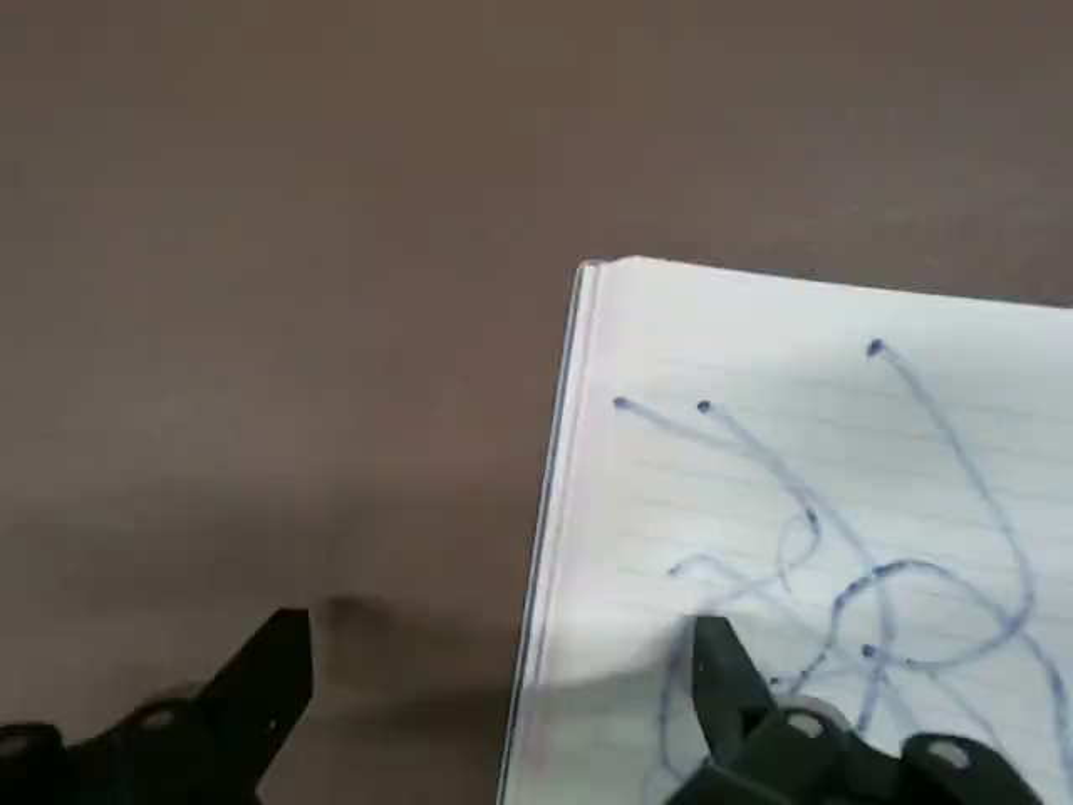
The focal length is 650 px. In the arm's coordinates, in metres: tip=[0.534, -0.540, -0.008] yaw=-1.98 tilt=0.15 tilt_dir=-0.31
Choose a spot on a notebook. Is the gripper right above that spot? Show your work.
Notebook: at (822, 465)
Going straight down, the gripper lands at: (505, 622)
Gap right in the image ≈ 0.072 m
Gap up in the image ≈ 0.038 m
Image right, in the arm's axes = (cos(yaw), sin(yaw)) = (cos(-1.98), sin(-1.98)) = (-0.398, -0.917)
Image up, in the arm's axes = (-sin(yaw), cos(yaw)) = (0.917, -0.398)
Move = gap right × image right + gap up × image up = 0.072 × (-0.398, -0.917) + 0.038 × (0.917, -0.398) = (0.006, -0.081) m
New position = tip + move = (0.534, -0.540) + (0.006, -0.081) = (0.540, -0.621) m
Distance to move = √(0.006² + (-0.081)²) = 0.081 m
Lined up (within 0.02 m)? 0.081 ≥ 0.02, so no
